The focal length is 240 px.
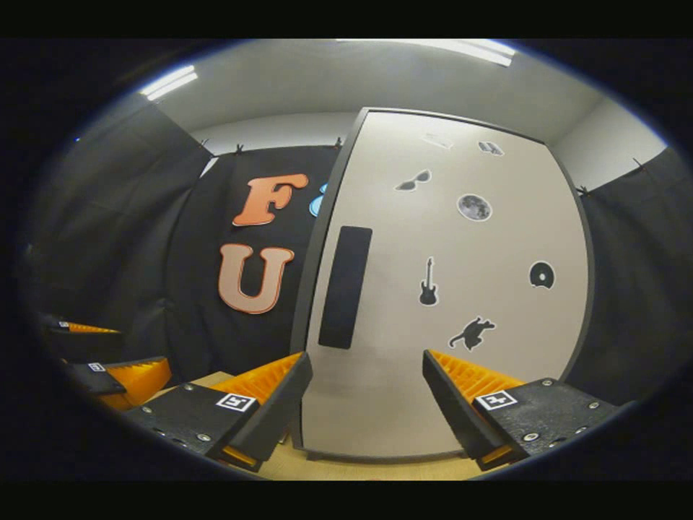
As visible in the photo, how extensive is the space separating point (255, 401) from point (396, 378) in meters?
0.180

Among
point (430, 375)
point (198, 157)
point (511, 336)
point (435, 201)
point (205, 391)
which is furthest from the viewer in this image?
point (198, 157)

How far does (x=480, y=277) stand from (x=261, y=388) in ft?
0.800

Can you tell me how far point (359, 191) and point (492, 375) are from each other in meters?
0.278

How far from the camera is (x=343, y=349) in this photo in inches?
8.92

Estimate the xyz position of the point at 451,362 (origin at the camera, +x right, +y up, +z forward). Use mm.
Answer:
(62, -70, 114)

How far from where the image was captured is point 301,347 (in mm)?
231

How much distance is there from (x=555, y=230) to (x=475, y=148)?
8.10 inches

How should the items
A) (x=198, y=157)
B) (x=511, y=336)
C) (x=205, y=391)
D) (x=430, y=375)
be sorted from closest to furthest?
(x=205, y=391) → (x=430, y=375) → (x=511, y=336) → (x=198, y=157)

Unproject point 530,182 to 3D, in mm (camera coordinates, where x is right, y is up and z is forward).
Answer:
(294, 148, 266)

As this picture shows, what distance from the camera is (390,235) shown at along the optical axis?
0.265m

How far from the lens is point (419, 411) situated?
0.190m

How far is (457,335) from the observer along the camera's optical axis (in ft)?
0.700

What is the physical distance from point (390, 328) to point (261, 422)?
18.4 cm

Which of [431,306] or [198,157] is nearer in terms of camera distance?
[431,306]

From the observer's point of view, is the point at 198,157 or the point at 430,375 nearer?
the point at 430,375

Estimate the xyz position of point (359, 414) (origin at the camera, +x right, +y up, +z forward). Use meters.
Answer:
(0.010, -0.192, 0.199)

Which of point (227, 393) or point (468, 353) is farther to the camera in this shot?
point (468, 353)

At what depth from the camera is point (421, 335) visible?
221 millimetres

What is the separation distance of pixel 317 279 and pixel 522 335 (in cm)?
25.5

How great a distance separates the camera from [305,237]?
0.839 meters

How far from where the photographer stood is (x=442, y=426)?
0.581 feet

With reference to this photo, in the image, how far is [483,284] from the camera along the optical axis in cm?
22.6
